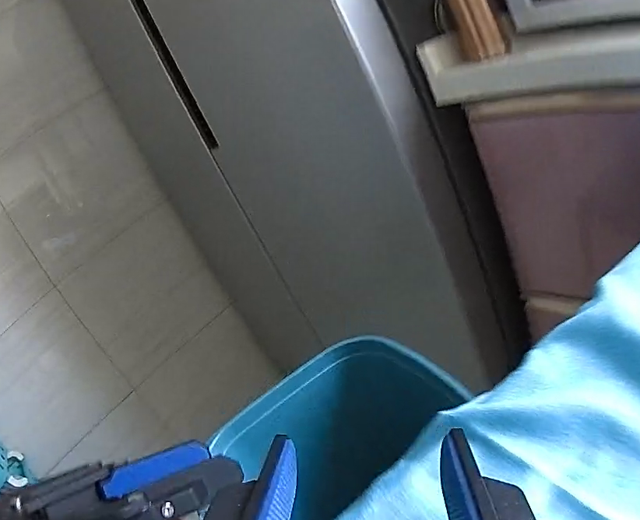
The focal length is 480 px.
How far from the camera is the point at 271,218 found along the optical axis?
3.165 ft

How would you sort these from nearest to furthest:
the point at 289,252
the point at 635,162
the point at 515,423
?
1. the point at 515,423
2. the point at 635,162
3. the point at 289,252

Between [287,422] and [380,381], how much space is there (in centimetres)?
8.8

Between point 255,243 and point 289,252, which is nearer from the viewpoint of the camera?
point 289,252

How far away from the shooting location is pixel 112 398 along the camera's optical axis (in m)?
1.269

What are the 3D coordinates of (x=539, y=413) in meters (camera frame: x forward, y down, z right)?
(0.179, 0.063, 0.092)

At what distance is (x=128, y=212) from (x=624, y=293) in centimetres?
129.1

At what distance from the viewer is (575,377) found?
18.8 cm

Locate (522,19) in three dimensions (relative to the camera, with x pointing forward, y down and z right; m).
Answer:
(0.633, -0.388, 0.301)

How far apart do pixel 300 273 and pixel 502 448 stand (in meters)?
0.851

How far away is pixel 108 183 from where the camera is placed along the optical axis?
48.98 inches

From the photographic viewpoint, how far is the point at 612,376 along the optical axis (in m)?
0.178

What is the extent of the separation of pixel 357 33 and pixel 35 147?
0.993 meters

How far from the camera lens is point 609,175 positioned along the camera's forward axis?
0.488 metres

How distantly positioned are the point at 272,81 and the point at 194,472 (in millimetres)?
638

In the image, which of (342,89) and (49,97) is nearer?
(342,89)

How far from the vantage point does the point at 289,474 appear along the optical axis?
0.356ft

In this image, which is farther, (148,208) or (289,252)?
(148,208)

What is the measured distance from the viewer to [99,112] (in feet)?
3.964

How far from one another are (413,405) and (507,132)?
1.285 ft

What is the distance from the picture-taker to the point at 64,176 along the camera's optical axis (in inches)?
46.02

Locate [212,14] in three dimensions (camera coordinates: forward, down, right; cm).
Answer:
(69.7, -40.5, -18.0)

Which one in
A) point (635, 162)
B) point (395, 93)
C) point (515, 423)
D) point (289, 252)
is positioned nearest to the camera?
point (515, 423)
